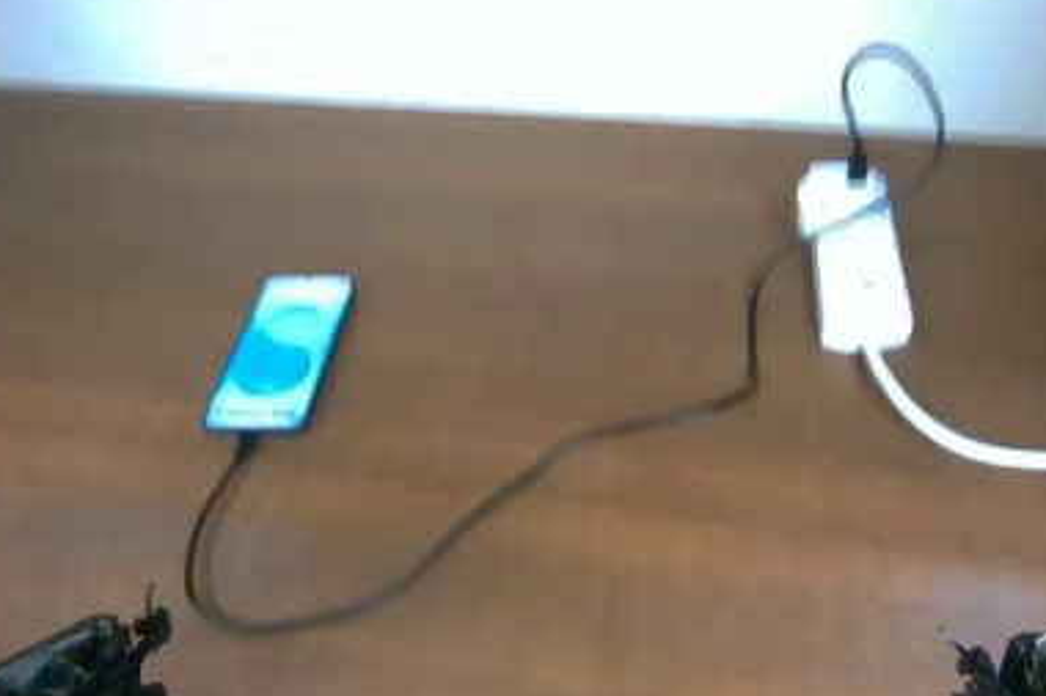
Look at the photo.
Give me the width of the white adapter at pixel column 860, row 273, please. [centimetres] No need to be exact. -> 7 centimetres
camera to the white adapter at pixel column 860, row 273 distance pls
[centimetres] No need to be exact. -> 69 centimetres
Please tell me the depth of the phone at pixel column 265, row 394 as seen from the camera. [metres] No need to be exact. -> 0.65 metres
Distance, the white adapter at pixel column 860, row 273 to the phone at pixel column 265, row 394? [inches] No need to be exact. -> 18 inches
